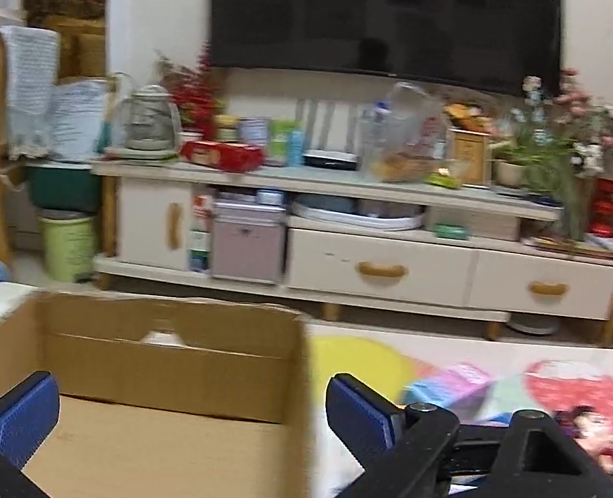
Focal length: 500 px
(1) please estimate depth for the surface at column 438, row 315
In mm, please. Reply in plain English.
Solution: The estimated depth of the surface at column 438, row 315 from the camera is 1384 millimetres.
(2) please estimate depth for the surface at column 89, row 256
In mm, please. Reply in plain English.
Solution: The estimated depth of the surface at column 89, row 256 from the camera is 1530 millimetres.
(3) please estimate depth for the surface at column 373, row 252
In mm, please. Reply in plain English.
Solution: The estimated depth of the surface at column 373, row 252 from the camera is 1348 millimetres.
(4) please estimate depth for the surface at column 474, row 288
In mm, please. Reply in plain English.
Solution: The estimated depth of the surface at column 474, row 288 from the camera is 1351 millimetres.
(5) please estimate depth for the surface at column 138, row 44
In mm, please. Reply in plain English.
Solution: The estimated depth of the surface at column 138, row 44 from the camera is 1541 millimetres.
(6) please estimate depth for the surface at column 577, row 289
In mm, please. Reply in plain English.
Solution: The estimated depth of the surface at column 577, row 289 from the camera is 1323 millimetres.
